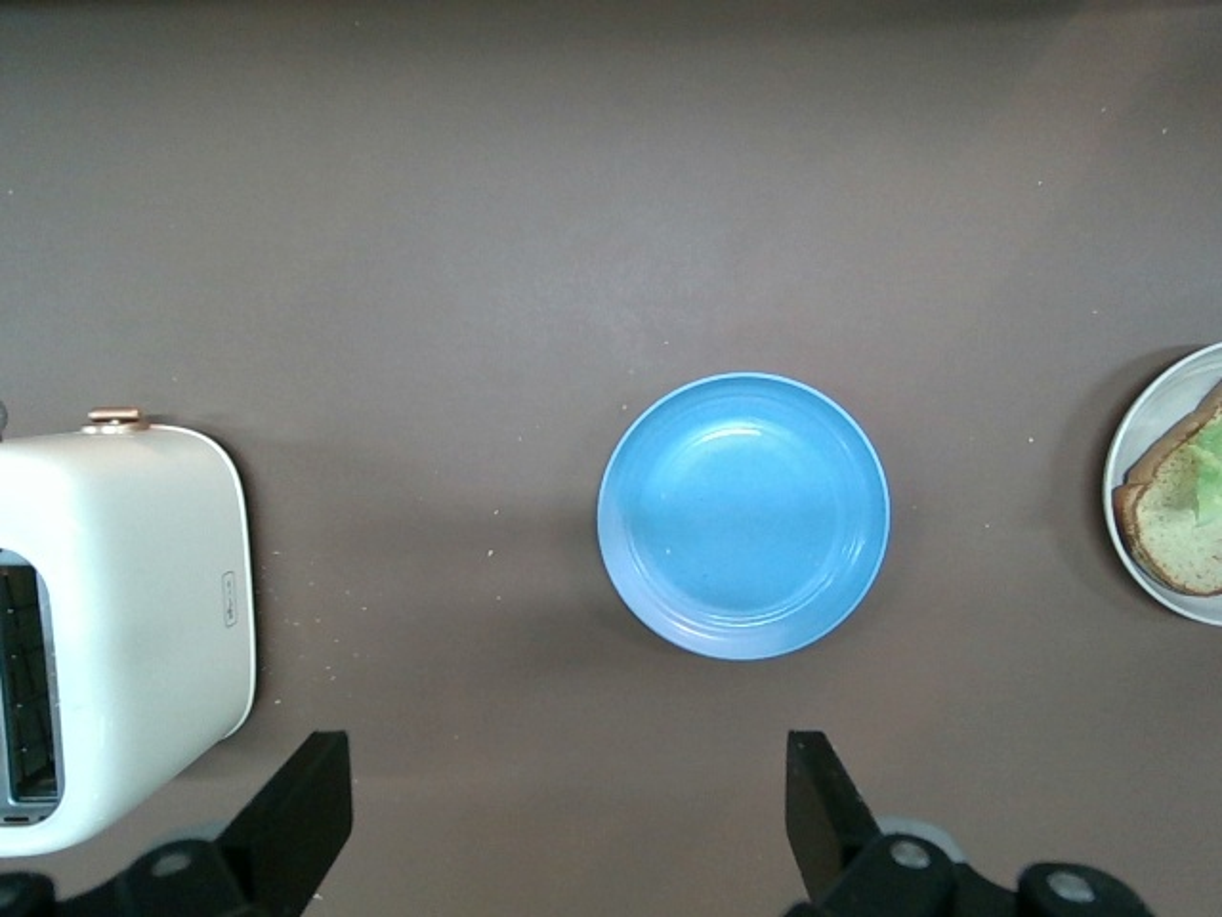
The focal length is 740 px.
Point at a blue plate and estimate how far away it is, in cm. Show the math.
Location: (745, 507)
Endpoints: (598, 515), (888, 515)
Size in the image = 888 - 598 = 290 px
Physical size ~ 19.8 cm
Distance from the camera = focal length * physical size / size in the image = 740 * 19.8 / 290 = 50.5 cm
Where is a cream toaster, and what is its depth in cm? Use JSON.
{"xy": [125, 543], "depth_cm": 40.1}
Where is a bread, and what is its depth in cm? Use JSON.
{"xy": [1169, 530], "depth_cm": 49.7}
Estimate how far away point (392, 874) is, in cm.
56.4
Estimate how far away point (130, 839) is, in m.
0.566
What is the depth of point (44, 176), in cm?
51.5
